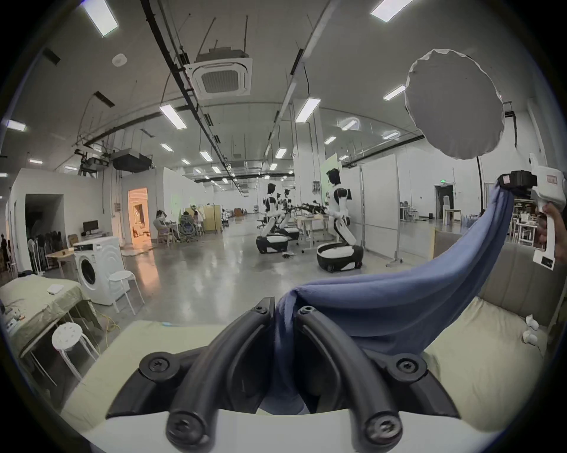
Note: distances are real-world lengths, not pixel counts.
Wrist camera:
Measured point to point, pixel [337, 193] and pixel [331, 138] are 6.72 meters apart.
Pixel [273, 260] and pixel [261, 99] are 5.94 meters apart.
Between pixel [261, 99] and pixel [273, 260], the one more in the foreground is pixel [273, 260].
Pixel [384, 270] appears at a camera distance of 2.23 meters.
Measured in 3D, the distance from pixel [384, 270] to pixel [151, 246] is 6.99 meters.
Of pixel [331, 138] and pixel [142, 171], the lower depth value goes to pixel [142, 171].
